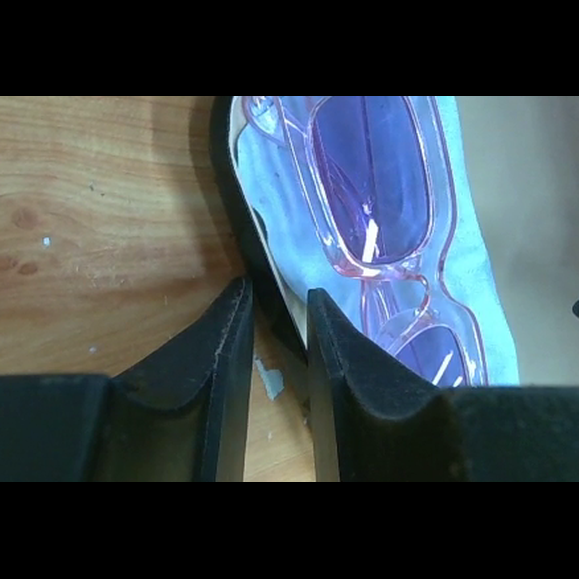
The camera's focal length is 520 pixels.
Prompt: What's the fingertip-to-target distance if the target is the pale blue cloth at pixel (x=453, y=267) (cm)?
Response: Estimated at 5.1 centimetres.

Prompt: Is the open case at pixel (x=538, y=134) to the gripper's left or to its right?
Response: The answer is right.

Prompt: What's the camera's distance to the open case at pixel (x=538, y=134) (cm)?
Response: The depth is 14.1 centimetres.

